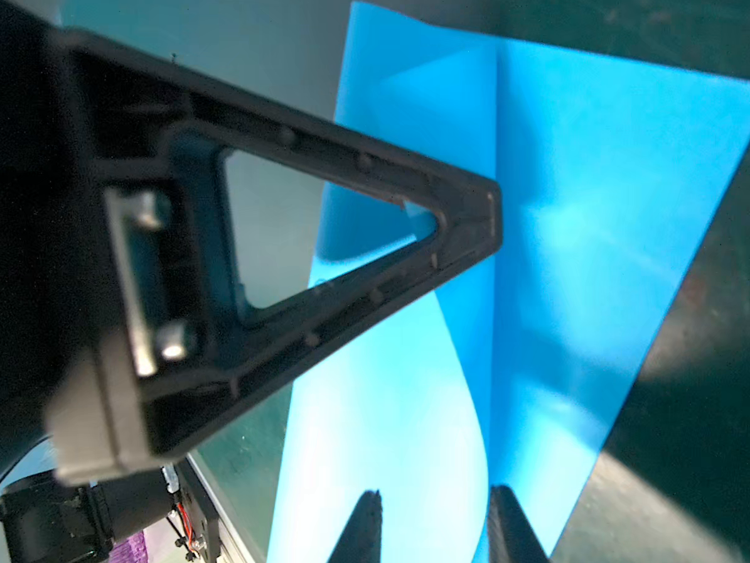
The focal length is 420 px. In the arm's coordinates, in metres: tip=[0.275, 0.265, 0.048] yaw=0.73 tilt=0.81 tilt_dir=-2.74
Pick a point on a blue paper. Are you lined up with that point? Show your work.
Blue paper: at (480, 391)
Spot straight below the gripper: (511, 442)
Error right in the picture ~ -0.007 m
Error up in the picture ~ 0.014 m
Picture right, in the arm's axes = (cos(yaw), sin(yaw)) = (cos(0.73), sin(0.73)) = (0.745, 0.667)
Picture up, in the arm's axes = (-sin(yaw), cos(yaw)) = (-0.667, 0.745)
Move = error right * picture right + error up * picture up = -0.007 * (0.745, 0.667) + 0.014 * (-0.667, 0.745) = (-0.015, 0.006) m
Target = tip + move = (0.275, 0.265) + (-0.015, 0.006) = (0.260, 0.271) m
Length of the move = sqrt((-0.015)**2 + 0.006**2) = 0.016 m
Lined up (within 0.02 m)? 0.016 < 0.02, so yes
